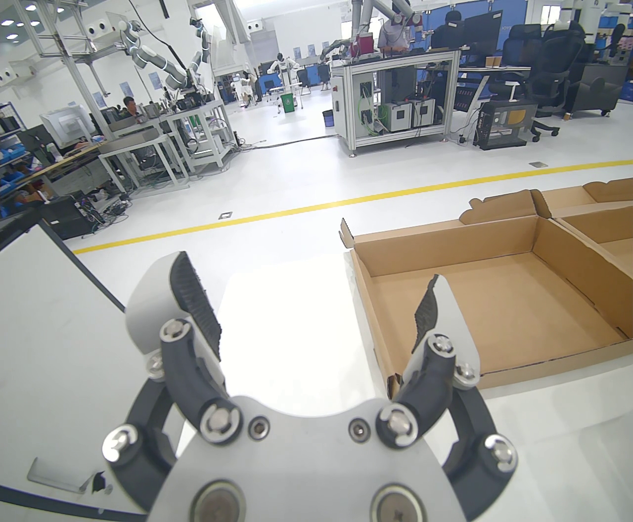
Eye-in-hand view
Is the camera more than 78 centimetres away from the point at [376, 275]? no
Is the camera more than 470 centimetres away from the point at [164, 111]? no
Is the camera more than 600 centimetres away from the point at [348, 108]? no
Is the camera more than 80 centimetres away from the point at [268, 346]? no
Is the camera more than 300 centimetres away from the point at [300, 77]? yes
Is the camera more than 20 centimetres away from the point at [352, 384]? yes
